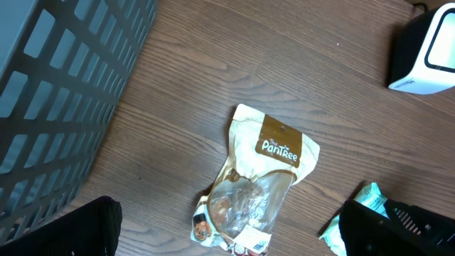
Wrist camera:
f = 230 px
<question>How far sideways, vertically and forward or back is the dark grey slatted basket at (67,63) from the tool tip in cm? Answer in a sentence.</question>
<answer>I'd say 11.9 centimetres to the left, 4.1 centimetres up and 10.2 centimetres forward.</answer>
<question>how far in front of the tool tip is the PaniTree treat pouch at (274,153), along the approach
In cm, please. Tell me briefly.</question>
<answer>About 21.1 centimetres along the axis.</answer>
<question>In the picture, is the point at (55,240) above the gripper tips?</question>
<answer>No.</answer>
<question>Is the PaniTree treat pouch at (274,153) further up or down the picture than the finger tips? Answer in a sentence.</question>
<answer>In the picture, the PaniTree treat pouch at (274,153) appears further up.</answer>
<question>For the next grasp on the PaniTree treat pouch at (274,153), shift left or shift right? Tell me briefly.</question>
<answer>My answer: right.</answer>
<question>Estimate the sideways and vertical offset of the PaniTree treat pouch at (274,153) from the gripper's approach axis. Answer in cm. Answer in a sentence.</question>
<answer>The alignment correction needed for the PaniTree treat pouch at (274,153) in the end effector's frame is 6.5 centimetres to the right and 10.5 centimetres down.</answer>
